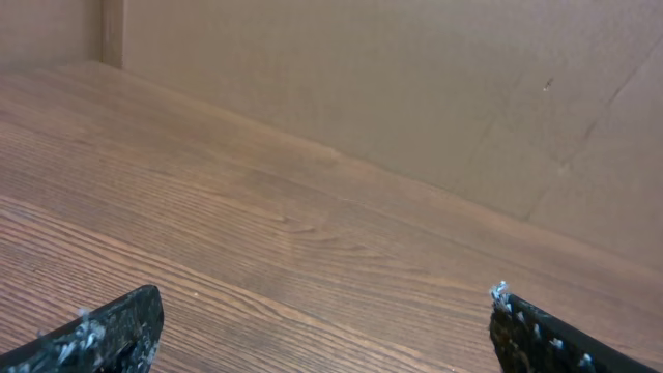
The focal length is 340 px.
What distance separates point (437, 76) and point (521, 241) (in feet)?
0.991

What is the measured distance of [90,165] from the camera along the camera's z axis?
1.234 ft

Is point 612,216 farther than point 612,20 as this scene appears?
Yes

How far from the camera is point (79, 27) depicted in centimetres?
59.1

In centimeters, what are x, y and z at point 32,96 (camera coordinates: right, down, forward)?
(-41.2, -12.4, 45.8)

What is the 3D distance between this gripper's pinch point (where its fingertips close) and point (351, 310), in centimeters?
23.7

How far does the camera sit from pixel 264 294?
0.301 m

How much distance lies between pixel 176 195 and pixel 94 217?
82 mm

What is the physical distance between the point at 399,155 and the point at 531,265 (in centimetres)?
27.2

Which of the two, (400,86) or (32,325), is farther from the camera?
(400,86)

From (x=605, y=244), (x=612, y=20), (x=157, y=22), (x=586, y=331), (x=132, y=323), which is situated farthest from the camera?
(x=605, y=244)

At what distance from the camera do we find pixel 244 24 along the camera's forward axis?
0.558 meters

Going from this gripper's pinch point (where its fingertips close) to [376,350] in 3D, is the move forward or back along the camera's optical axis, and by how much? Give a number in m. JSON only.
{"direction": "forward", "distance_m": 0.192}

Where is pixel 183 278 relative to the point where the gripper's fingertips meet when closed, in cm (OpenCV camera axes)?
(-12.7, 4.5, 19.4)

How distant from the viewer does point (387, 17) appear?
0.520 meters

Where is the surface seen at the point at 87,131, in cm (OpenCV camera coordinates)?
(-31.7, -7.2, 43.1)

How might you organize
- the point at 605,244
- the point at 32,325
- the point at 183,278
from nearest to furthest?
1. the point at 32,325
2. the point at 183,278
3. the point at 605,244

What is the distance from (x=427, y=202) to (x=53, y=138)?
20.57 inches

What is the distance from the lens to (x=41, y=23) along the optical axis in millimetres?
529

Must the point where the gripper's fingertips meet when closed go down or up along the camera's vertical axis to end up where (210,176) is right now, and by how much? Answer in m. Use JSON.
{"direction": "up", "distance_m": 0.047}

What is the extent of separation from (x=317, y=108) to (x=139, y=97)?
11.73 inches

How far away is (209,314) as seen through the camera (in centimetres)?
26.9

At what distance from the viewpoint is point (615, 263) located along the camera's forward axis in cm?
58.4

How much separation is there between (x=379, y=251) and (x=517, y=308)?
0.327 metres

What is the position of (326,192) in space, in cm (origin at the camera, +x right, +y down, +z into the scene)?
(-0.8, 0.7, 48.5)

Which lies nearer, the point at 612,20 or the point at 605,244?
the point at 612,20

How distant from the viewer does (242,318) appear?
27.5cm
